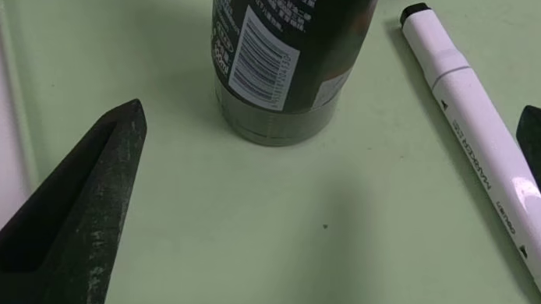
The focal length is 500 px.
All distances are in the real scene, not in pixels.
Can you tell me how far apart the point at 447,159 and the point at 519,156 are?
0.086 ft

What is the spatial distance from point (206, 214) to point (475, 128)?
0.102 metres

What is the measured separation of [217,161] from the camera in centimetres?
18.7

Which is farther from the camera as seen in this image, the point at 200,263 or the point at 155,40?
the point at 155,40

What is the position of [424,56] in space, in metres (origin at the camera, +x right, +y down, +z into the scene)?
(0.062, -0.039, 0.199)

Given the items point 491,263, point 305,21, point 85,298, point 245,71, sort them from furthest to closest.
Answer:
point 491,263
point 245,71
point 305,21
point 85,298

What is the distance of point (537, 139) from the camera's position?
111mm

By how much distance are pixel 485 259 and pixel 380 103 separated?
0.071m

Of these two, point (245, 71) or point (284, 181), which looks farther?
point (284, 181)

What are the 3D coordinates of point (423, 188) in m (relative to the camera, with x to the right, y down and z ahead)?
(0.057, 0.013, 0.186)

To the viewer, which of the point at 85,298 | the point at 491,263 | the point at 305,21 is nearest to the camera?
the point at 85,298

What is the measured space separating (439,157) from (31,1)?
0.182m

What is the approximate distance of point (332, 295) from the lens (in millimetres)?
168

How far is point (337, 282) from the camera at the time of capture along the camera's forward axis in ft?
0.556

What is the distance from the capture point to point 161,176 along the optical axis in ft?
0.603

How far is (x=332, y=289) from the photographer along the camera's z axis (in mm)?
168

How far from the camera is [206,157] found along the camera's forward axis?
0.188 meters

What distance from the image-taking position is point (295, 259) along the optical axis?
0.172 m

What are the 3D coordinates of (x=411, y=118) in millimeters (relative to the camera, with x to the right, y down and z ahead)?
(57, -13, 199)

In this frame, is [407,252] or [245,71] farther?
[407,252]

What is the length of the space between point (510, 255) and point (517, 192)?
2.4cm

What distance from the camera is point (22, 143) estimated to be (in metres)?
0.190
